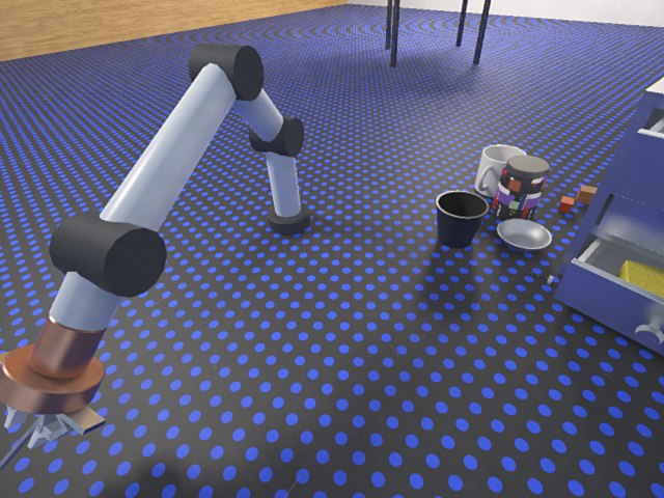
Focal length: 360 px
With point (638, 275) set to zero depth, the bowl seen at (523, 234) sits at 16.6 cm.
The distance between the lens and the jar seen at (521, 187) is 67.5 cm.
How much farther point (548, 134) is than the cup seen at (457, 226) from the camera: 41.0 cm.
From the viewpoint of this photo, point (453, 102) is 128.8 cm away.
